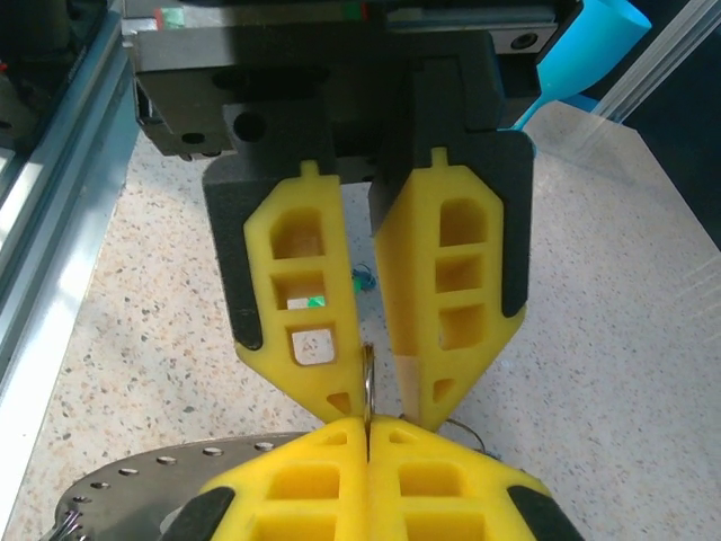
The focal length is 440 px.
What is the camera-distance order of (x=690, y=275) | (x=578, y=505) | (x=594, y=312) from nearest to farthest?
(x=578, y=505), (x=594, y=312), (x=690, y=275)

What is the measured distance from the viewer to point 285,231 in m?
0.092

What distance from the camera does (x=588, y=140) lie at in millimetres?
633

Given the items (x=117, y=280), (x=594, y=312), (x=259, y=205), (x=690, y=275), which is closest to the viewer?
(x=259, y=205)

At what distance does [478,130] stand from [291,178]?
0.040 m

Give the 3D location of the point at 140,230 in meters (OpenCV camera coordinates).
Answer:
(-0.141, -0.028, 0.278)

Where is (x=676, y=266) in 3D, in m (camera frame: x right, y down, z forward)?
(0.372, -0.010, 0.517)

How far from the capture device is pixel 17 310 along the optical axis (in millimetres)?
229

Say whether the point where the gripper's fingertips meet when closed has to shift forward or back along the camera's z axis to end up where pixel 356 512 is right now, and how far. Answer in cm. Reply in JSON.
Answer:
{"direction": "back", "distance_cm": 3.5}

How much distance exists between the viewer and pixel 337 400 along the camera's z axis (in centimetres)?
9.8

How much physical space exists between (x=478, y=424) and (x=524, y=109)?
22.5cm

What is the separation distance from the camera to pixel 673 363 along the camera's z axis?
1.336 ft

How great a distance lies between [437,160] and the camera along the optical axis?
9.2 cm

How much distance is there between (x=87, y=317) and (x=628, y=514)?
14.18 inches

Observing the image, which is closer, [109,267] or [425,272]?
[425,272]

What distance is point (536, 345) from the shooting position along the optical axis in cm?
35.3

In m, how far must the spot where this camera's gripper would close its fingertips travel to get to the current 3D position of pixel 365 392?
0.010

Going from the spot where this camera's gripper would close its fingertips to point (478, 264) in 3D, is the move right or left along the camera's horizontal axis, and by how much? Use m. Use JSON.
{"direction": "right", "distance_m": 0.024}

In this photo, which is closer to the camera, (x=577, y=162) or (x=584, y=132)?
(x=577, y=162)

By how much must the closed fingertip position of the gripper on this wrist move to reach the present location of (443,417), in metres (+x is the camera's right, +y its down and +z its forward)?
(0.017, -0.002, 0.009)

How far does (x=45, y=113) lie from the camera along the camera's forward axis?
0.975ft

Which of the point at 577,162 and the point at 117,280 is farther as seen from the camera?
the point at 577,162

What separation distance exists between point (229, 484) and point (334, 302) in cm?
4.0

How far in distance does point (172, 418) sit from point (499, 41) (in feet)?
0.718

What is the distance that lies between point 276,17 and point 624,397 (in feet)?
1.274

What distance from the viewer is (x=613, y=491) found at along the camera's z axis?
0.300m

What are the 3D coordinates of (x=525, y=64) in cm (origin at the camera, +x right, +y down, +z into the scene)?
(4.2, -5.4, 11.2)
